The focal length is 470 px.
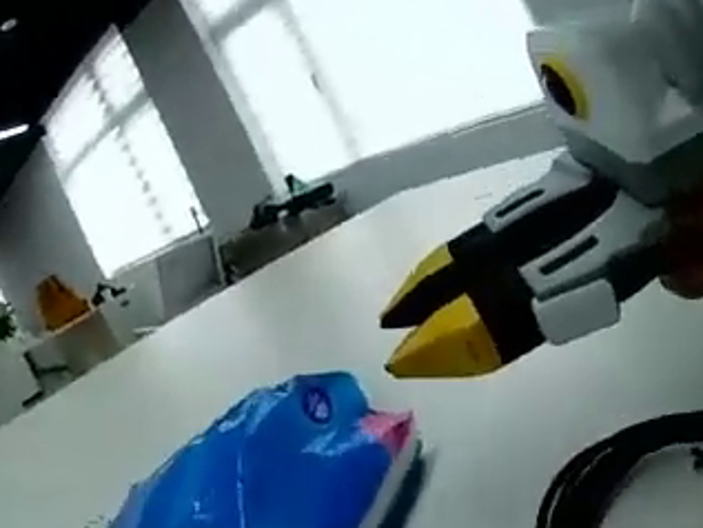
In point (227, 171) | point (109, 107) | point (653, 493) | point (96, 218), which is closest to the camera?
point (653, 493)

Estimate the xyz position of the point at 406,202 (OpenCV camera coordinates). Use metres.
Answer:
(0.164, -0.179, 1.366)

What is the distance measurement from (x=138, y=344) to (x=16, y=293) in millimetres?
5319

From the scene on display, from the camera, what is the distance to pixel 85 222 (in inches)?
152.96

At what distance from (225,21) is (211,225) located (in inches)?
54.03

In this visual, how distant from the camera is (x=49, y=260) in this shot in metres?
4.377

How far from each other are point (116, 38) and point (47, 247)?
8.443 ft

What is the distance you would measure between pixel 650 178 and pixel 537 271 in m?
0.059

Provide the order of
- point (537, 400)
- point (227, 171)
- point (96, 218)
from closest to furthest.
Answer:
1. point (537, 400)
2. point (227, 171)
3. point (96, 218)

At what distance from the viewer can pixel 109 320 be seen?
2845 mm

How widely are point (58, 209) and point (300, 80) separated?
10.045 ft

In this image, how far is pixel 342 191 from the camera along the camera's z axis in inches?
100.76

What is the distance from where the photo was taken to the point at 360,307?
1.784ft

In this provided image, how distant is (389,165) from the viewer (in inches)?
93.77

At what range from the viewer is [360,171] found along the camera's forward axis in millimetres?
2464

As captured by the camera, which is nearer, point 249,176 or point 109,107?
point 249,176

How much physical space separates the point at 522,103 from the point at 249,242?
152.7 centimetres

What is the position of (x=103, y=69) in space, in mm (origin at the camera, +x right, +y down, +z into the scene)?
(-1854, -1627, 3132)

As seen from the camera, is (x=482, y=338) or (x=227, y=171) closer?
(x=482, y=338)

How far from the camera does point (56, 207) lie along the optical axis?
403.0 cm

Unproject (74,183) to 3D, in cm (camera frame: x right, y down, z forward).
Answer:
(-250.8, -84.3, 378.2)

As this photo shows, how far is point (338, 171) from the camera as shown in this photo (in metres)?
2.536

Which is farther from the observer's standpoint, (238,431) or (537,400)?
(537,400)
